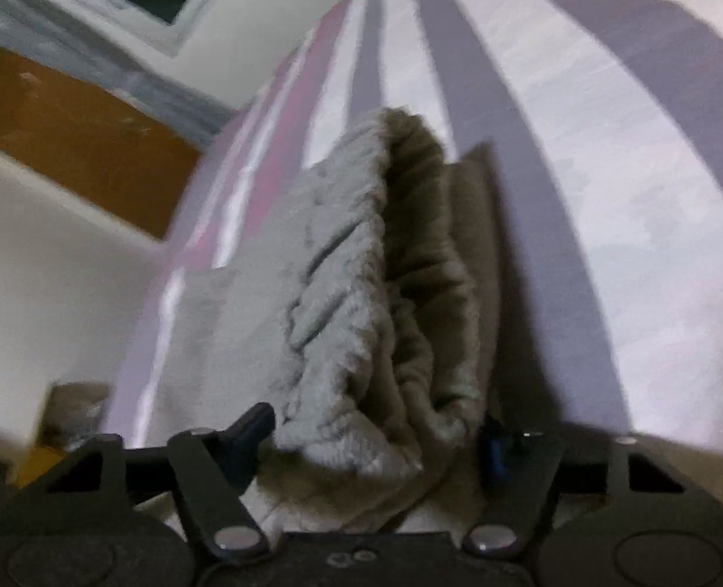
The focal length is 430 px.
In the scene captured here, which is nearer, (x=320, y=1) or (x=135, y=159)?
(x=320, y=1)

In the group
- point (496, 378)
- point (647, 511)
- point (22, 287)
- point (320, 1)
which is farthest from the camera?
point (22, 287)

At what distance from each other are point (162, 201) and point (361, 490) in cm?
268.3

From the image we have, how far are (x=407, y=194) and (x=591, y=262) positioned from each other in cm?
7.4

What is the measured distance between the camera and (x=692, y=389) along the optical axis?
0.295ft

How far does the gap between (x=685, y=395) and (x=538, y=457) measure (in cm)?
5.3

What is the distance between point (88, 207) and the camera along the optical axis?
240.2cm

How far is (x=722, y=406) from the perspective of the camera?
81 millimetres

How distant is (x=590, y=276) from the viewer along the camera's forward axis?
13.1cm

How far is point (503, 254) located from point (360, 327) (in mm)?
81

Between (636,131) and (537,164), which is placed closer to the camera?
(636,131)

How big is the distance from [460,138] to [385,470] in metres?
0.193

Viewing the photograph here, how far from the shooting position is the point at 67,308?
2081mm

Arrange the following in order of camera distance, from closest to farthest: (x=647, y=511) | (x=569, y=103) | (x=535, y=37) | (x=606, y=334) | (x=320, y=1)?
(x=647, y=511) → (x=606, y=334) → (x=569, y=103) → (x=535, y=37) → (x=320, y=1)

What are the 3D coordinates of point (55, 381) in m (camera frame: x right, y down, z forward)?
(-1.614, 0.437, 1.823)

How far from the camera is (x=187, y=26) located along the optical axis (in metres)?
1.622

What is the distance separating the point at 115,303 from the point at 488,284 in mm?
2694

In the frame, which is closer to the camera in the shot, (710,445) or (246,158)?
(710,445)

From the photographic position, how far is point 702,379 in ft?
0.290

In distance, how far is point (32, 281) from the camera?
1963 millimetres

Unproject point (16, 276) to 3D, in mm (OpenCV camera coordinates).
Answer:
(-1980, -134, 1897)

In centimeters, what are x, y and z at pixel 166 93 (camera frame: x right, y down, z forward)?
(-91.9, -95.4, 173.8)

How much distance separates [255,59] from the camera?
1770 millimetres
